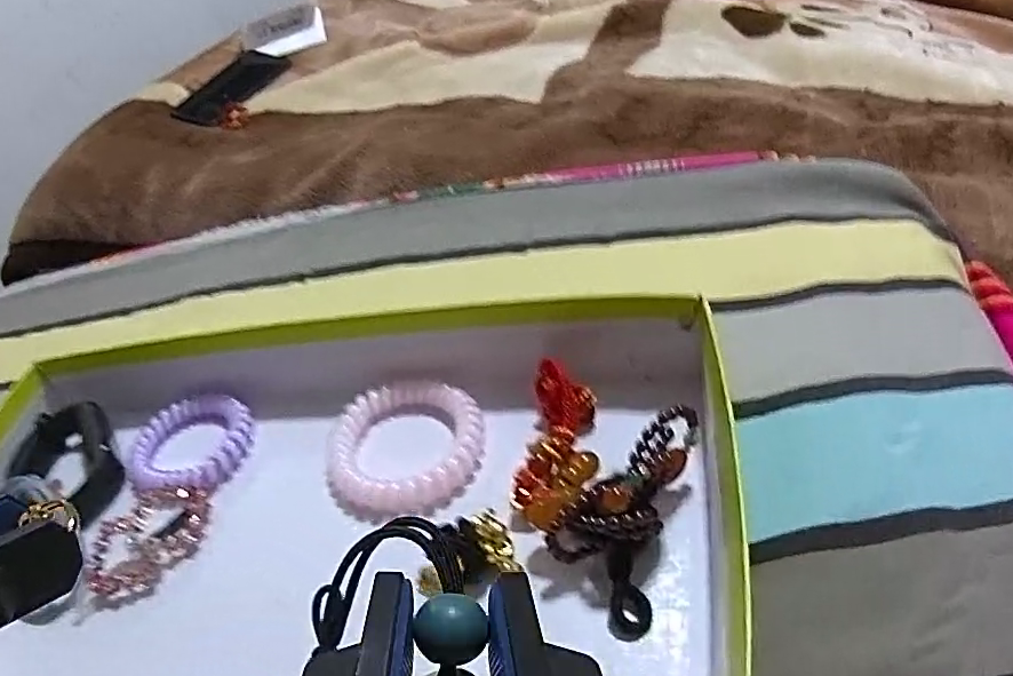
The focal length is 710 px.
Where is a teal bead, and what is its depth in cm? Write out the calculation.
Position in the image: (451, 623)
Endpoints: (446, 664), (453, 592)
Size in pixels = √((453 - 446)² + (664 - 592)²) = 72 px
True size ≈ 1.2 cm
Depth = focal length × true size / size in pixels = 710 × 1.2 / 72 = 11.8 cm
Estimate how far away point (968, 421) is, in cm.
16.9
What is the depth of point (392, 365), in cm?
23.5
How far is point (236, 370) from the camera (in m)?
0.254
